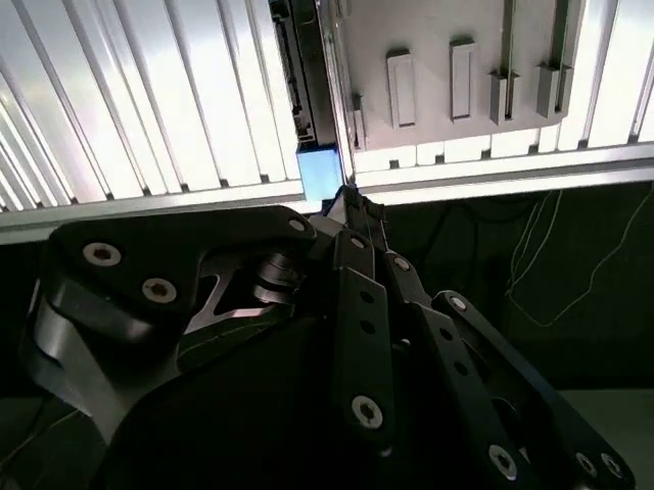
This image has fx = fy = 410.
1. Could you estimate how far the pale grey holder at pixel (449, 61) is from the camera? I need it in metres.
0.305 m.
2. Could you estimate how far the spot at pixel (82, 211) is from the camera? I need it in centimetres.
40.9 cm.
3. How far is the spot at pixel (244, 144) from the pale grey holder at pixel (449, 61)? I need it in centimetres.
18.2 cm.
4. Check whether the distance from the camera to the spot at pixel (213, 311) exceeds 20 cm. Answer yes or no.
No.
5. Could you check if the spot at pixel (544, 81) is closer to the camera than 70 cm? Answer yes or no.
Yes.
